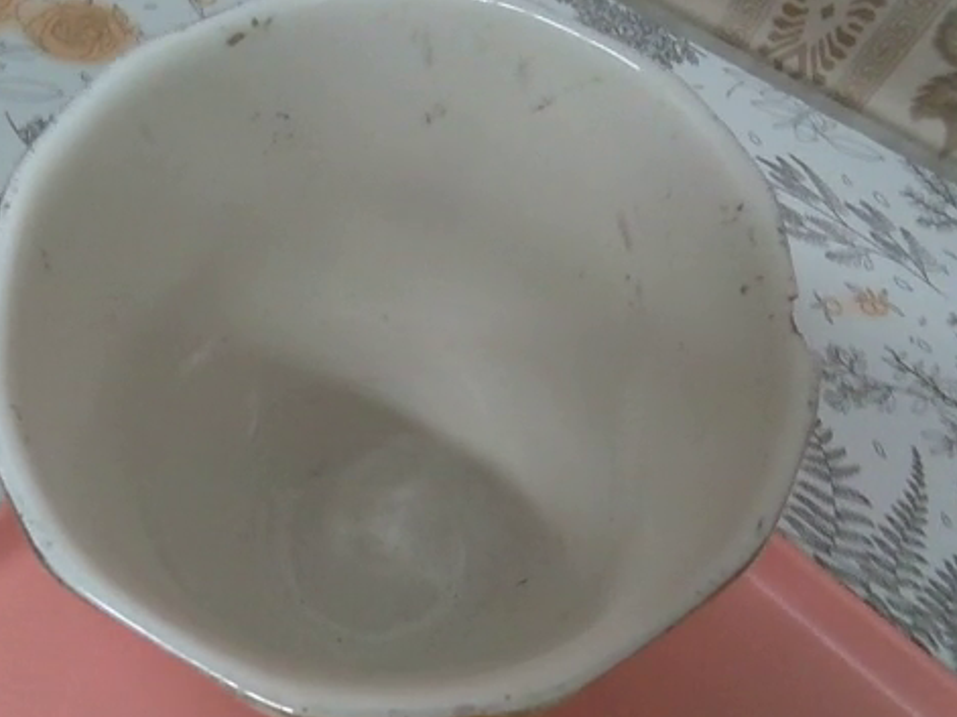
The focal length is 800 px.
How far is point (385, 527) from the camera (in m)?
0.138
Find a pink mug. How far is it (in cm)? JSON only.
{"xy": [393, 342], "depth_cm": 12.9}
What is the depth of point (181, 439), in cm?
11.0
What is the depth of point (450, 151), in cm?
10.6
